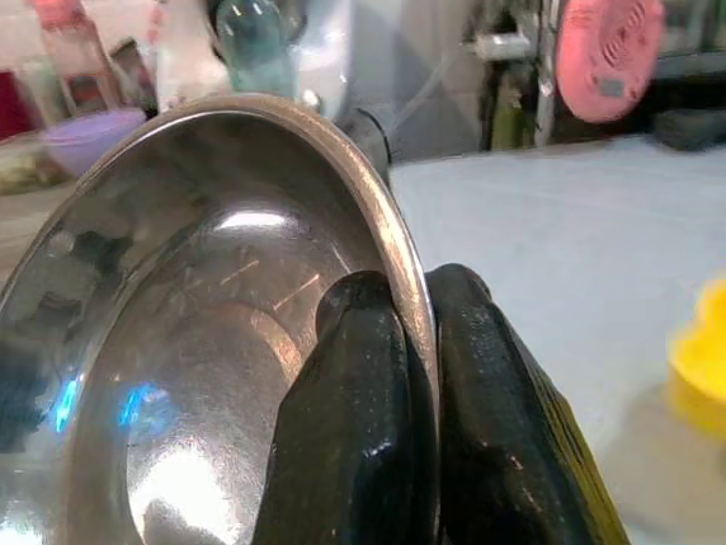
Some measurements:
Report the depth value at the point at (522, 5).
~69.4 centimetres

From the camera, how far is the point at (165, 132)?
~14.3 centimetres

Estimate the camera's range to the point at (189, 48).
~75.1 centimetres

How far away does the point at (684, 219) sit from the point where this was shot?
~41.2 centimetres

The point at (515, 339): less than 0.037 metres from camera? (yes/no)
no

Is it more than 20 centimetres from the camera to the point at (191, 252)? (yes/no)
no

